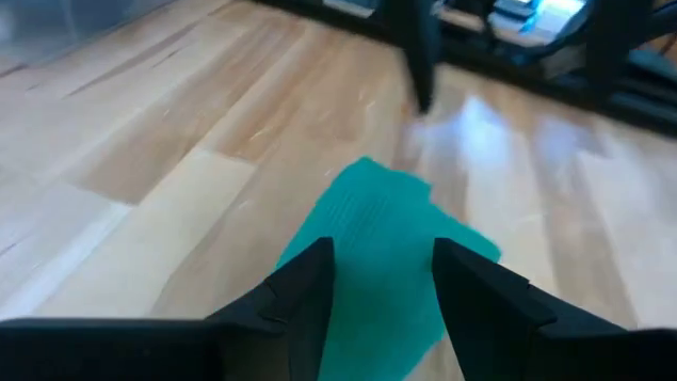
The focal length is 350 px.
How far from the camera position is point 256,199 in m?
0.21

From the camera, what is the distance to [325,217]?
0.13 metres

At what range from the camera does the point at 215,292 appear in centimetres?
16.4

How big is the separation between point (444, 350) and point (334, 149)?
15.0cm

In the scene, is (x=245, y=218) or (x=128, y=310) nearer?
(x=128, y=310)

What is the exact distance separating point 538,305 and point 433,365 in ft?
0.37

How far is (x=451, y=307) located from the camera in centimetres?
8.7

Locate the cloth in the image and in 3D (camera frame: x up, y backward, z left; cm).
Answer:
(371, 245), at (-2.1, -13.0, -1.2)

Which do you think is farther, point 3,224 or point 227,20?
point 227,20

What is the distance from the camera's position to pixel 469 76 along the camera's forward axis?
0.39 metres

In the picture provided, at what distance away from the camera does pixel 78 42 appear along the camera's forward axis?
268 millimetres

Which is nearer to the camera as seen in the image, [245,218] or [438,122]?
[245,218]

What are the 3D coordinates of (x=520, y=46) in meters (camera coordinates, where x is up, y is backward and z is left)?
(0.180, -0.426, -0.228)

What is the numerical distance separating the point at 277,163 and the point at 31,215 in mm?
131

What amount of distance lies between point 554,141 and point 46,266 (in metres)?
0.40

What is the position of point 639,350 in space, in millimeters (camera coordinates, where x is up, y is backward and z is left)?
(-17, -36, -33)

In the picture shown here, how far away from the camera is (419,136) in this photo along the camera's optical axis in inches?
11.39

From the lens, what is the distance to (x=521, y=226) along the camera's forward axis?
9.42 inches
